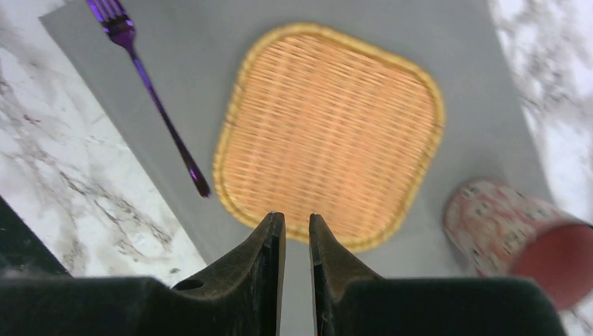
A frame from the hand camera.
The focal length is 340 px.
So how far away from us is point [450, 250] in this picture? Answer in inches. No need to be exact.
15 inches

So how far away from us is point [179, 84] in this picture? Answer in inches. No need to be exact.
12 inches

So how far away from us is point [409, 27] in this picture? Answer in inches. No need to be exact.
12 inches

